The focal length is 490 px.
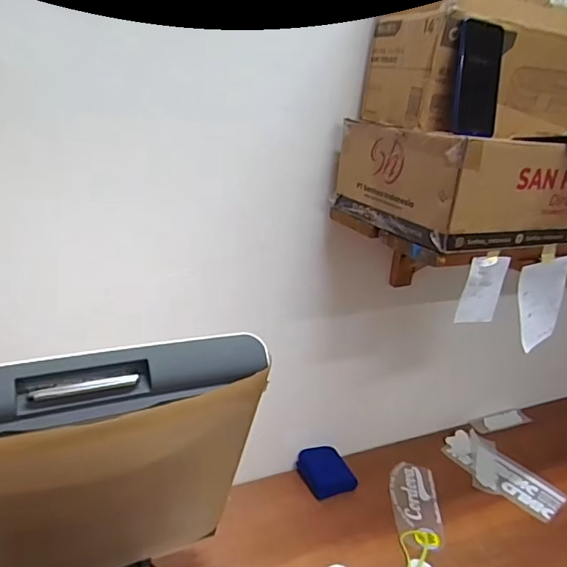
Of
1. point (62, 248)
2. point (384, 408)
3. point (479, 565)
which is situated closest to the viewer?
point (479, 565)

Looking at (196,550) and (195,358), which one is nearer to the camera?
(195,358)

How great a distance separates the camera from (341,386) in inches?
48.80

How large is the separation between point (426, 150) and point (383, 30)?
0.257 meters

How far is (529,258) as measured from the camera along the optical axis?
2.505ft

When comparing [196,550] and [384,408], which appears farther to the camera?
[384,408]

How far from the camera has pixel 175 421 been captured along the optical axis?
0.544 metres

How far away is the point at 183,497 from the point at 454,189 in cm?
55.5

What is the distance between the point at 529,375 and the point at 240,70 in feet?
3.619

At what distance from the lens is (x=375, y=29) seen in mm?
819

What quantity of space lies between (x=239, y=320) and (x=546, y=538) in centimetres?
81.1

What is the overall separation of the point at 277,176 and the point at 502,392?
0.892 m

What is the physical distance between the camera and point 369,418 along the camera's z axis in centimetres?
126.7

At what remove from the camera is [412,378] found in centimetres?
132.1

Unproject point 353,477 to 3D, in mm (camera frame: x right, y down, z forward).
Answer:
(162, 449, 1144)

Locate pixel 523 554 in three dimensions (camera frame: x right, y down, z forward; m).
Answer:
(0.495, 0.558, 1.020)

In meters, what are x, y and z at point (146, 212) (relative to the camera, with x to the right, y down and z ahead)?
(-0.283, -0.146, 1.020)

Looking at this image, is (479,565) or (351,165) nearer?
(351,165)

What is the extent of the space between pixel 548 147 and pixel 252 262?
1.846 feet

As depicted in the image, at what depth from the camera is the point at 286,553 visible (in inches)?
37.71

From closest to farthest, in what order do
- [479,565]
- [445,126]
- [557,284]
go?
1. [445,126]
2. [557,284]
3. [479,565]

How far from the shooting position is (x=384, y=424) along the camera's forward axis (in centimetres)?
127.8

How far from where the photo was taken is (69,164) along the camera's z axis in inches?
40.35
